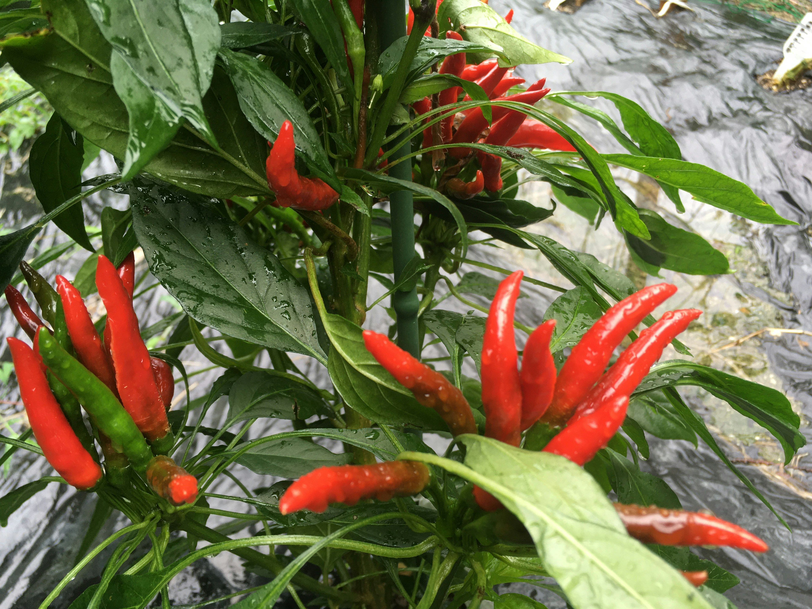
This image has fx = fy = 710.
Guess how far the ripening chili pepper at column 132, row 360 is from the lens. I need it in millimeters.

197 millimeters

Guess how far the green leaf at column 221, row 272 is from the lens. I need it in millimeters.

220 millimeters

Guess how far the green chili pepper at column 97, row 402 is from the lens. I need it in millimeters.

191 millimeters

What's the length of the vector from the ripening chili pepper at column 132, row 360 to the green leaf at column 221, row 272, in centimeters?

3.9 centimeters

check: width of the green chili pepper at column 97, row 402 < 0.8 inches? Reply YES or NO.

YES

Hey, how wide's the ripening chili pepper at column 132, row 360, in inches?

0.4 inches

